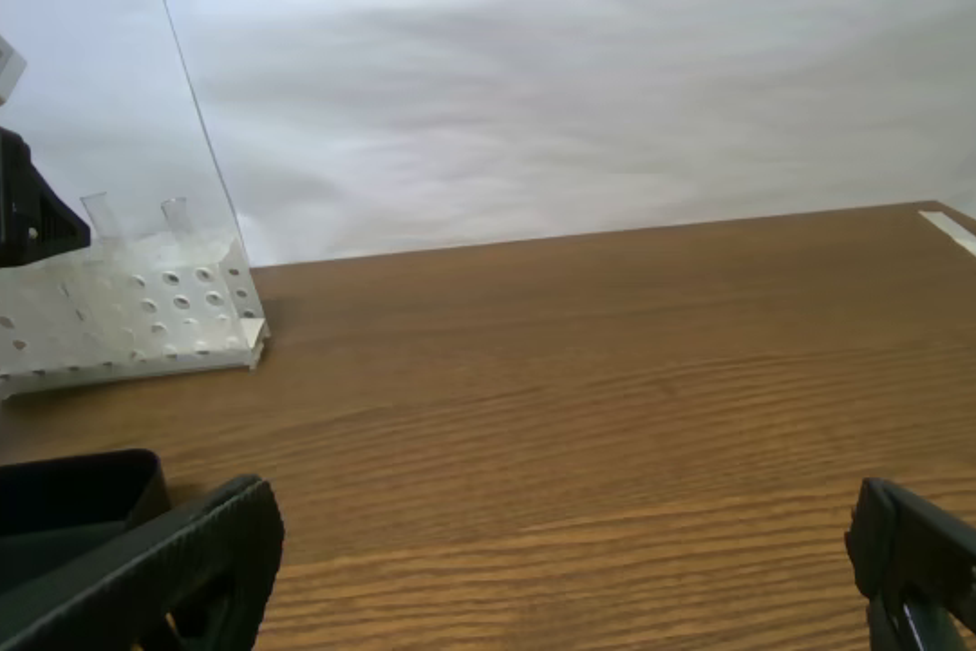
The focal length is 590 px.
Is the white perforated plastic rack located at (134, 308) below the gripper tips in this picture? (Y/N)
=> N
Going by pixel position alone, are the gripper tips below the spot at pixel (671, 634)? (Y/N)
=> N
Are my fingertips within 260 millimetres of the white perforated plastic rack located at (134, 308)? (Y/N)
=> N
